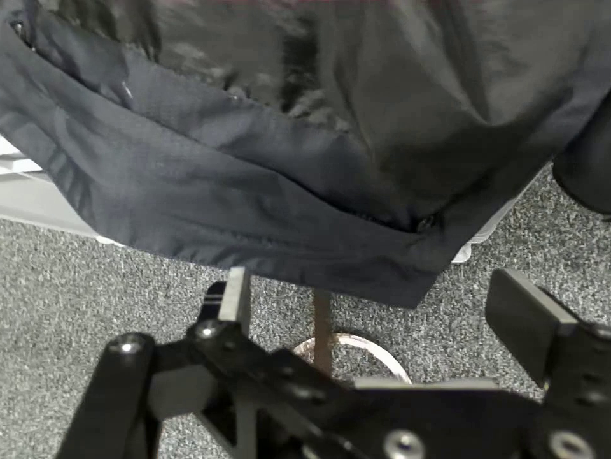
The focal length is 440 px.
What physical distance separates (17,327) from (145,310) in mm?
393

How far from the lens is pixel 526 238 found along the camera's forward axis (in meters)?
0.831

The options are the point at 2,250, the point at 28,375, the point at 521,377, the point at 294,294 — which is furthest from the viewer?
the point at 2,250

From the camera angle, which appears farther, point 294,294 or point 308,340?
point 294,294

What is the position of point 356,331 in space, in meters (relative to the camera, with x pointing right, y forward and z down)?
(0.101, 0.880, 0.205)

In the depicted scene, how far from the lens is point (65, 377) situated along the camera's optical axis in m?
1.039

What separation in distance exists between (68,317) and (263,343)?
527mm

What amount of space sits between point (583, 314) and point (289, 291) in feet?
1.757

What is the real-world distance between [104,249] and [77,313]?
0.570 feet

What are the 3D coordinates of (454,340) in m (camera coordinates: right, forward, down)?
(0.278, 0.831, 0.208)

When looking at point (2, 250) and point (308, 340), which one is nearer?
point (308, 340)

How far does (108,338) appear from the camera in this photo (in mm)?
1027

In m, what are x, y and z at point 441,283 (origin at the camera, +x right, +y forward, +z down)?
(0.260, 0.854, 0.103)

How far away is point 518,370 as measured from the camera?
31.38 inches

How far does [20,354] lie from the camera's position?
42.83 inches

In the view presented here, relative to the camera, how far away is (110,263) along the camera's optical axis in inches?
41.80

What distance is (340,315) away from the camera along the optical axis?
894mm

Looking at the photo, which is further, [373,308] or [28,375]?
[28,375]

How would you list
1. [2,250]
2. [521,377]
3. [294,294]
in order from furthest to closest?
[2,250] > [294,294] > [521,377]

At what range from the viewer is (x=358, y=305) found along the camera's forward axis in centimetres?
88.5

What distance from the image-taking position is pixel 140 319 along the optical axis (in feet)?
3.321

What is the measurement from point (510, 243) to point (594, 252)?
0.441ft

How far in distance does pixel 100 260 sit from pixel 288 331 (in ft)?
1.720
